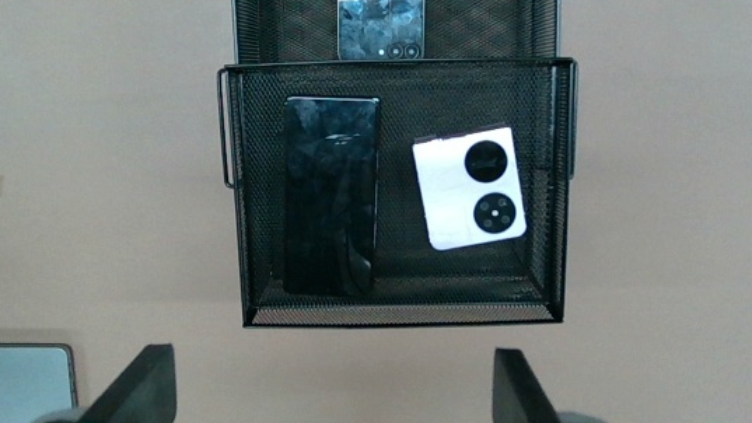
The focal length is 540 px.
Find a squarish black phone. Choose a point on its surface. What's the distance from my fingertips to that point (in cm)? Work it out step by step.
Where the fingertips would meet: pixel (338, 359), depth ~ 16.4 cm
Squarish black phone: pixel (381, 11), depth ~ 51.8 cm
Ahead = object depth - fingertip depth = 51.8 - 16.4 = 35.4 cm
Right of the fingertips ~ 1.7 cm
Down from the fingertips ~ -20.3 cm
Straight-line distance = sqrt(ahead**2 + right**2 + down**2) = sqrt(35.4**2 + 1.7**2 + (-20.3)**2) = 40.8 cm
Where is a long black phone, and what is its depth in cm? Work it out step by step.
Pixel: (331, 193)
Edge pixels: (331, 98), (331, 294)
Size in the image = 294 - 98 = 196 px
Actual size ~ 15.2 cm
Distance from the camera = focal length * actual size / size in the image = 540 * 15.2 / 196 = 41.9 cm
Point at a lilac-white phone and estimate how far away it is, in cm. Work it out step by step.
Pixel: (471, 188)
Edge pixels: (461, 135), (480, 244)
Size in the image = sqrt((480 - 461)**2 + (244 - 135)**2) = 111 px
Actual size ~ 8.4 cm
Distance from the camera = focal length * actual size / size in the image = 540 * 8.4 / 111 = 40.9 cm
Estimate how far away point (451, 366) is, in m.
0.580
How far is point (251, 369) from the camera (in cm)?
58.2
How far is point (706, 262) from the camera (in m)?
0.559
